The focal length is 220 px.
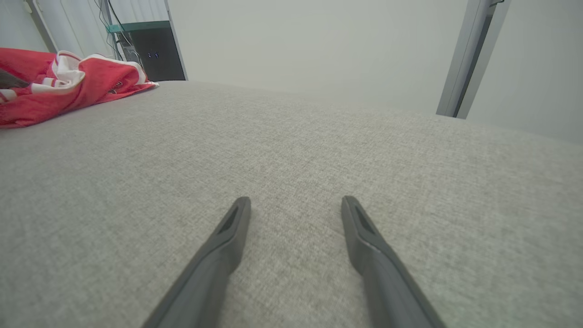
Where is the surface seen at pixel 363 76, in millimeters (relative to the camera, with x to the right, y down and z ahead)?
(173, -256, 536)

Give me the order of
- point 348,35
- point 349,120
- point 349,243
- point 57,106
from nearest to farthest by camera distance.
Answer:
1. point 349,243
2. point 349,120
3. point 57,106
4. point 348,35

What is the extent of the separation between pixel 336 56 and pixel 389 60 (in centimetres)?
12.9

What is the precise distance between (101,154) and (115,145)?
16 mm

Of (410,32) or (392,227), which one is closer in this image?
(392,227)

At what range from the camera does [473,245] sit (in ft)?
0.302

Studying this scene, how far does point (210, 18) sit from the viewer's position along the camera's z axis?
726mm

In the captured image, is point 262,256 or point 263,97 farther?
point 263,97

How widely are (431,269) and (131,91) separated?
41.2cm

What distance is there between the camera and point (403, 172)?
5.37 inches

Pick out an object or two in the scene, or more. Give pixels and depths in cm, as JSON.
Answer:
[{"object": "grey pillar", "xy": [469, 59], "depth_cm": 39.9}, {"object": "garment", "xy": [69, 87], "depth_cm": 24.7}, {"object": "dark cabinet", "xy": [155, 49], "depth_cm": 158.4}]

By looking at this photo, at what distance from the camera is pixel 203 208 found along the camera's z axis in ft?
0.380

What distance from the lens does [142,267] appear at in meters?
0.089

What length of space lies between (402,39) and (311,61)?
0.229m

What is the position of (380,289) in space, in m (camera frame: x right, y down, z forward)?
(0.026, 0.031, 0.065)

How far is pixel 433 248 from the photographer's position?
0.301 ft

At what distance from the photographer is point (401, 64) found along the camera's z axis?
0.476m

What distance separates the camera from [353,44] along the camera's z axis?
1.682 ft
